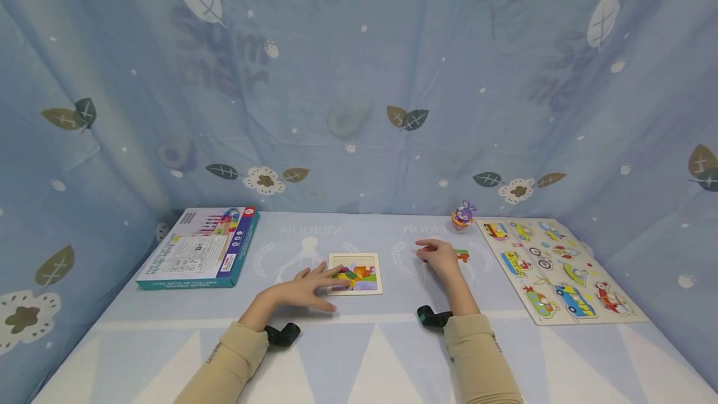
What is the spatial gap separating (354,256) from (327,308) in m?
0.165

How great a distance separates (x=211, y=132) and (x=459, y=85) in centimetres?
49.8

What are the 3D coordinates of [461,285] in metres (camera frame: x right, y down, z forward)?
(0.173, 0.160, 0.459)

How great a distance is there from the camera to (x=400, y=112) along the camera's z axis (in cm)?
52.0

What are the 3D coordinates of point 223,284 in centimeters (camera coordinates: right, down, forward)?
(-26.1, 17.3, 50.1)

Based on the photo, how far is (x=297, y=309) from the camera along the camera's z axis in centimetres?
48.4

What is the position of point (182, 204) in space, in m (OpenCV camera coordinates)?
(-0.467, 0.006, 0.689)

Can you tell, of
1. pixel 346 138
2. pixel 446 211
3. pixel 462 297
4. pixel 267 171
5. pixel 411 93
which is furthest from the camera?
pixel 446 211

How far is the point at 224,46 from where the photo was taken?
0.434 m

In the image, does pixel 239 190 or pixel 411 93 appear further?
pixel 239 190

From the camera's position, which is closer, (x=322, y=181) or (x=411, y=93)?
(x=411, y=93)

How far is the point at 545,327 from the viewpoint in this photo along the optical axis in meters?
0.483

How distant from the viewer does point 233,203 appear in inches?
26.81

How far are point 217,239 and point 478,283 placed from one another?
56.5 centimetres

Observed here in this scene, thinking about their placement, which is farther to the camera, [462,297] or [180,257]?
[180,257]

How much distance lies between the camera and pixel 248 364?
1.208ft

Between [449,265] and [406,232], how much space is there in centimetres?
18.4

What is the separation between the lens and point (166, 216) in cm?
68.7

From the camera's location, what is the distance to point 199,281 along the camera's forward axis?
50.3 cm

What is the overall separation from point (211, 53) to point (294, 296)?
469 millimetres

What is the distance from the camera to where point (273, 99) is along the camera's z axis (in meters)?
0.500

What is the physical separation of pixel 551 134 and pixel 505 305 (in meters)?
0.404

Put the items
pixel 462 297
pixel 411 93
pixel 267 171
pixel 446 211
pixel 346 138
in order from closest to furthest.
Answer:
1. pixel 462 297
2. pixel 411 93
3. pixel 346 138
4. pixel 267 171
5. pixel 446 211
